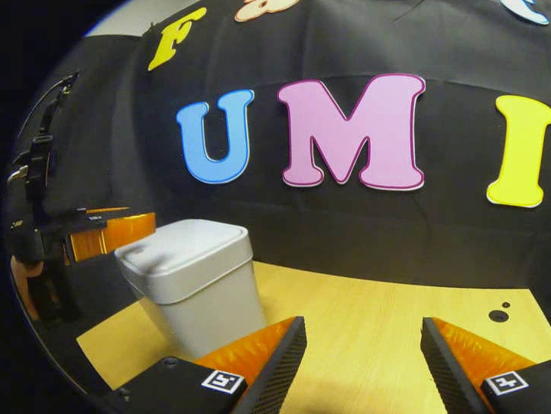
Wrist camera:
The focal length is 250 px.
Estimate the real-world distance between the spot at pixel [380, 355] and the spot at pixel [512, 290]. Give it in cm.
48.6 cm.
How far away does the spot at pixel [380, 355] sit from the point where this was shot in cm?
36.0 cm.
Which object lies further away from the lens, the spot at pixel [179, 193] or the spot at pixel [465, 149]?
The spot at pixel [179, 193].
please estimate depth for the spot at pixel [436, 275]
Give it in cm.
53.2 cm.
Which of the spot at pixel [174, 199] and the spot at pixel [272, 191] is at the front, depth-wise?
The spot at pixel [272, 191].
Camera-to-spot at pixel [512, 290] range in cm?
40.9 cm.
